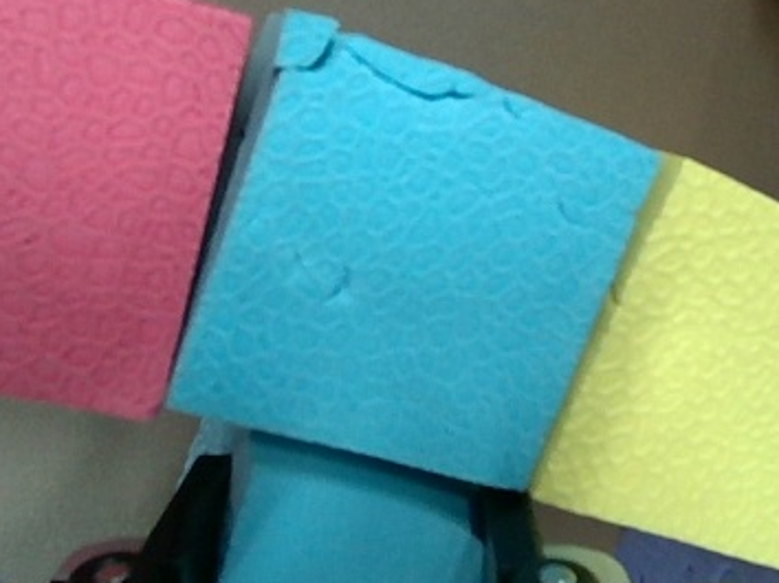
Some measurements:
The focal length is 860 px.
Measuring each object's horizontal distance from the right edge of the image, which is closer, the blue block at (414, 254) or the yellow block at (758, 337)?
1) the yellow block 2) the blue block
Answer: 1
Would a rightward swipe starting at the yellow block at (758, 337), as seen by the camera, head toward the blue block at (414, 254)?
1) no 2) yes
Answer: 1
